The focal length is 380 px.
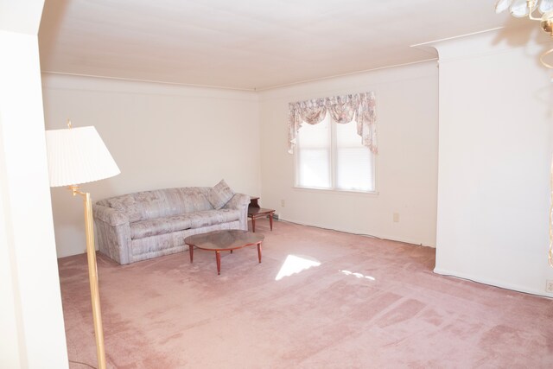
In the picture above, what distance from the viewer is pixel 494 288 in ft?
11.9

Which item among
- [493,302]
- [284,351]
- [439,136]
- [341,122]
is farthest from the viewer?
[341,122]

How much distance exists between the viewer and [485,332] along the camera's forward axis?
2.82m

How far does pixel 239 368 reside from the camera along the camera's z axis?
2.45 meters

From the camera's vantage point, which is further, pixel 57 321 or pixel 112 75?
pixel 112 75

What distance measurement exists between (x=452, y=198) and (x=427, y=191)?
1042 millimetres

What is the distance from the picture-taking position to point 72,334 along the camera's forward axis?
2922mm

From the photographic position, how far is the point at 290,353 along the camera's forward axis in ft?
8.57

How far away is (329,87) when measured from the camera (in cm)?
586

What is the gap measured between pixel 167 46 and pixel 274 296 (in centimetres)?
259

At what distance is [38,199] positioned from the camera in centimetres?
158

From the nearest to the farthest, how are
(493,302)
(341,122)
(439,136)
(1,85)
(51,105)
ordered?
(1,85)
(493,302)
(439,136)
(51,105)
(341,122)

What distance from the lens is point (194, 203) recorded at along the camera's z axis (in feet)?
19.0

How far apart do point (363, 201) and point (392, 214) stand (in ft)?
1.65

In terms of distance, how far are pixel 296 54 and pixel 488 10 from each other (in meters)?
1.86

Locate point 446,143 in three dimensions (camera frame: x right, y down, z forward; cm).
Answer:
(176, -42, 390)

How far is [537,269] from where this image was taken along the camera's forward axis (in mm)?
3424

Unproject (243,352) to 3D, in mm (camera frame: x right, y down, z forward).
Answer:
(-234, 1180, 2645)

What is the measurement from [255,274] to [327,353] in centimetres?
169

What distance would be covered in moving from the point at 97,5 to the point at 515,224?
12.9 ft

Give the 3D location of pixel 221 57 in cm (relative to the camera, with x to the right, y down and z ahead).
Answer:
(-60, -138, 409)

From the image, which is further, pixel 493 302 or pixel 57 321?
pixel 493 302

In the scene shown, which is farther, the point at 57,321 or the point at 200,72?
the point at 200,72
